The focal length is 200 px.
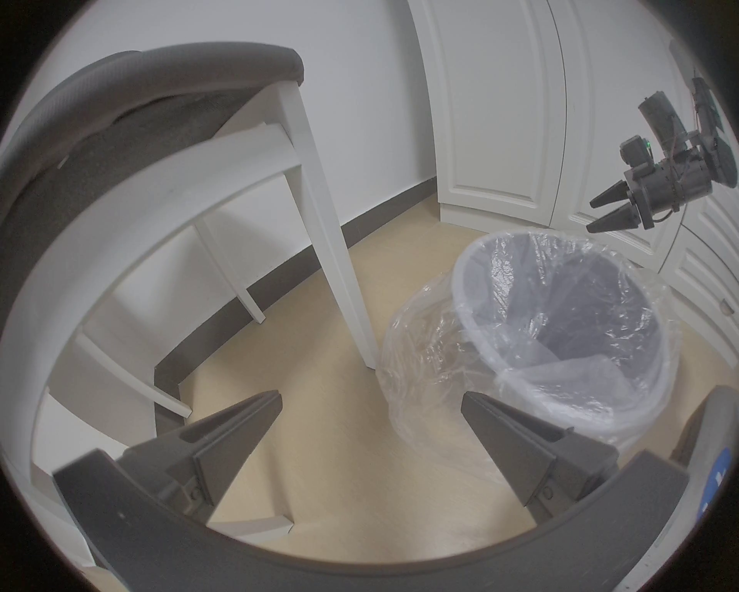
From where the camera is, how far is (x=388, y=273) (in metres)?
0.586

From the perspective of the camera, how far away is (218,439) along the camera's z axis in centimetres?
4.7

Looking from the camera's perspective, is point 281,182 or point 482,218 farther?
point 482,218

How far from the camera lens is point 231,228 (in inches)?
16.94

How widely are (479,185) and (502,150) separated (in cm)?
13.9

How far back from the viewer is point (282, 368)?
1.356ft

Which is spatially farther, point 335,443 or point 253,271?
point 253,271

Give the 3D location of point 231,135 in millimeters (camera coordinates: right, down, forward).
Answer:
(-86, -101, 87)

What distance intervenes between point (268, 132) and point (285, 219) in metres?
0.464

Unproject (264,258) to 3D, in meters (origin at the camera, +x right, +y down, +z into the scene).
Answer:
(-0.300, -0.110, 0.525)

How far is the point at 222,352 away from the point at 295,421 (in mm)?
328

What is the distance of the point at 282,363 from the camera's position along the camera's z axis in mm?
423

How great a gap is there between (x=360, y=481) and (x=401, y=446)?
83 millimetres

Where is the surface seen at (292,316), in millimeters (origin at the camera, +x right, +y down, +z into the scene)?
(-212, 54, 532)

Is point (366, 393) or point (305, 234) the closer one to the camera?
point (366, 393)

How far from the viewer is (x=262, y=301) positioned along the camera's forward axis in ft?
1.829

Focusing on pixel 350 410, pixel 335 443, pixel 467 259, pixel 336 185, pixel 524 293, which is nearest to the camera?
pixel 467 259

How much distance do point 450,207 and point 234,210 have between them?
0.709 metres

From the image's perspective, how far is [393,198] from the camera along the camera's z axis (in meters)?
0.814

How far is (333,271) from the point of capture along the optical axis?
0.218 metres

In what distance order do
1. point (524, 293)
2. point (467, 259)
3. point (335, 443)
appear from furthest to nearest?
point (335, 443) → point (524, 293) → point (467, 259)

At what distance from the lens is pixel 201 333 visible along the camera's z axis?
0.445 m

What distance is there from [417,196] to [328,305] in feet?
2.441
